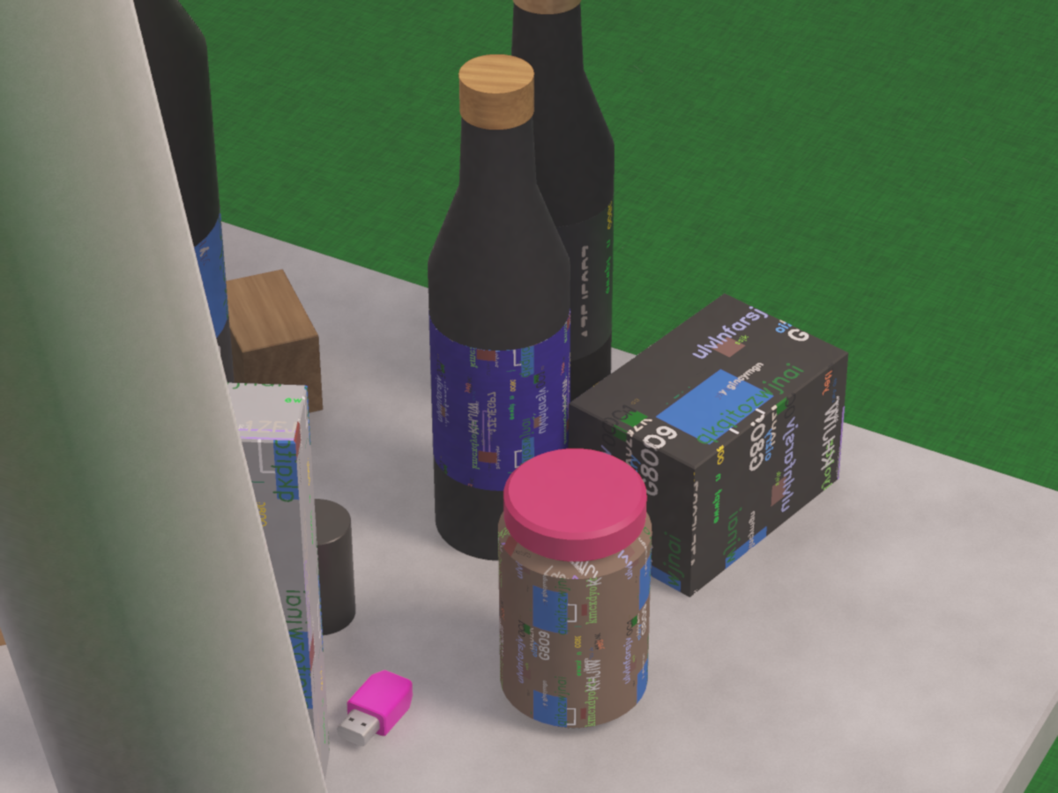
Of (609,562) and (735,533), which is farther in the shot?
(735,533)

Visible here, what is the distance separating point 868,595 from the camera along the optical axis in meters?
1.293

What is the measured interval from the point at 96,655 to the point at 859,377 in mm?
1852

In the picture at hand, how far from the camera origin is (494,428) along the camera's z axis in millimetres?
1267

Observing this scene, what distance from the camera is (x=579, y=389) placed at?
137.4 centimetres

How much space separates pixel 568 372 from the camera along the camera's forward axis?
127.8cm

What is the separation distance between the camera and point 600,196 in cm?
131.9

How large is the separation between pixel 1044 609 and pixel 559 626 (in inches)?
9.13

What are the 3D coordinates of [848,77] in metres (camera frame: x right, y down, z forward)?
(0.318, -0.317, 2.971)

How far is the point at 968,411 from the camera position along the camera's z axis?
8.325 ft

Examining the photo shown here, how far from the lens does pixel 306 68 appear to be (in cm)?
299.0

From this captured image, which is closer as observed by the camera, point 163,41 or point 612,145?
point 163,41

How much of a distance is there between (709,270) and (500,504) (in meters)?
1.434

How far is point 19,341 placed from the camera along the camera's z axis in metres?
0.689

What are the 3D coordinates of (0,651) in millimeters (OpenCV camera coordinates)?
(-224, 108, 1266)

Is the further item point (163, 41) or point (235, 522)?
point (163, 41)

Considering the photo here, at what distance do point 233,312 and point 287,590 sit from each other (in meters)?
0.295
